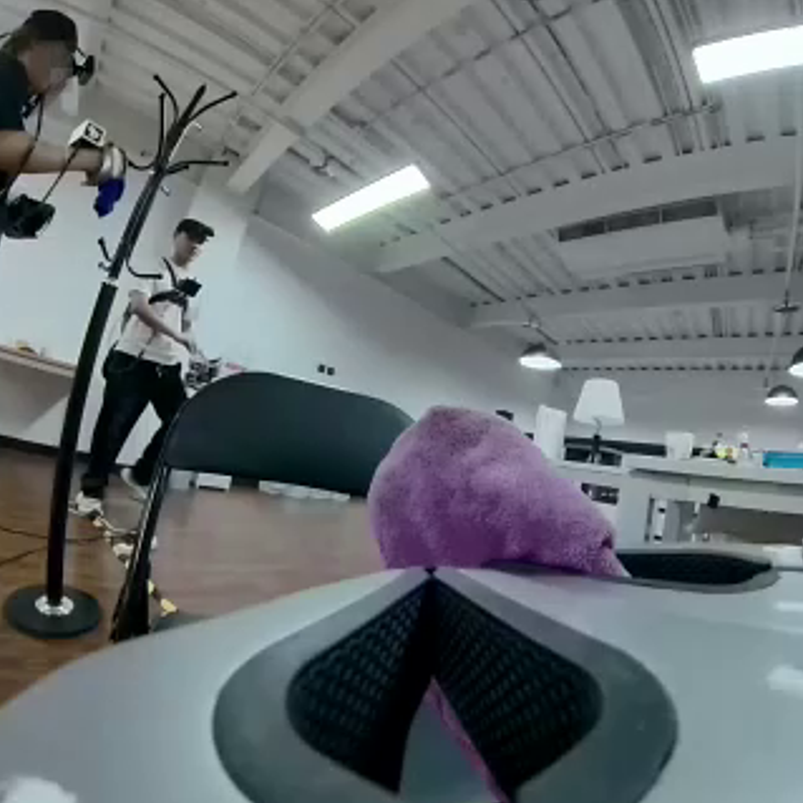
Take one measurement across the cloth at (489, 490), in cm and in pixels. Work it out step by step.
Physical size ≈ 7.9 cm
Edge pixels: (371, 484), (585, 495)
Apparent size = sqrt((585 - 371)^2 + (495 - 484)^2) = 214 px
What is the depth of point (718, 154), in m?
1.96
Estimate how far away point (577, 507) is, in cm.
12.2
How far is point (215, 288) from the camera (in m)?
2.98
